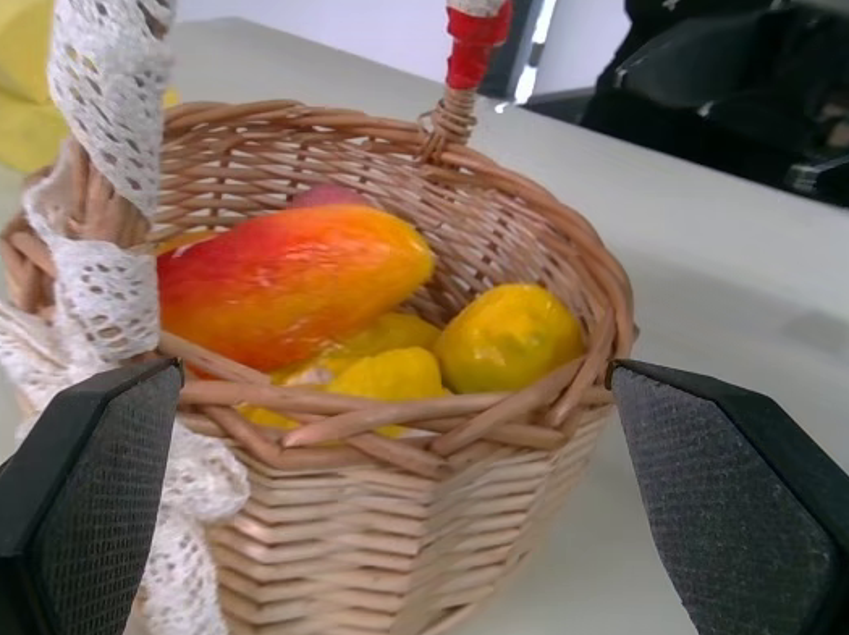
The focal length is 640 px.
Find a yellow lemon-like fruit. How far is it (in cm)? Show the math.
Position in the image: (516, 333)
Opposite edges: (444, 375), (564, 305)
Apparent size = sqrt((564 - 444)^2 + (375 - 305)^2) = 139 px
Actual size: about 4.7 cm
Distance = focal length * actual size / apparent size = 640 * 4.7 / 139 = 21.6 cm
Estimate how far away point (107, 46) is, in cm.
9.7
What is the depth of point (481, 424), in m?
0.133
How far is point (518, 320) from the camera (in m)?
0.211
